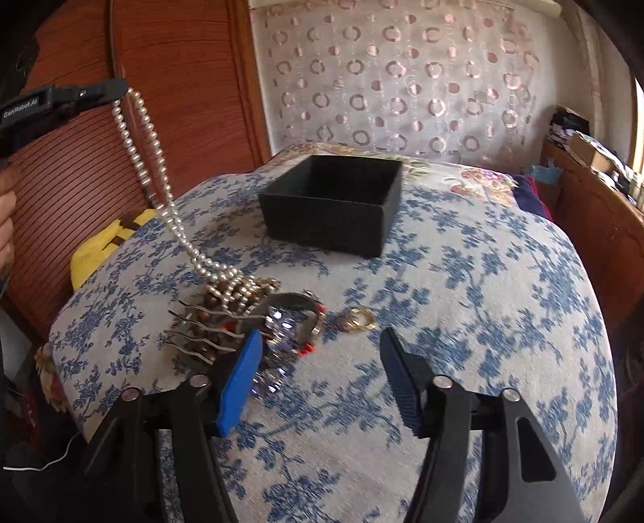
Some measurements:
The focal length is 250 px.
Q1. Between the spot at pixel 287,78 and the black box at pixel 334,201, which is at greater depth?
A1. The spot at pixel 287,78

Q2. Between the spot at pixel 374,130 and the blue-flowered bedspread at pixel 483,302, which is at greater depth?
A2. The spot at pixel 374,130

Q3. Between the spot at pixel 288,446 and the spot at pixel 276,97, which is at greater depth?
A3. The spot at pixel 276,97

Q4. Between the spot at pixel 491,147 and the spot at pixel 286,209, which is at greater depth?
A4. The spot at pixel 491,147

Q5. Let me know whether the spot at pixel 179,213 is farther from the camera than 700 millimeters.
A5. No

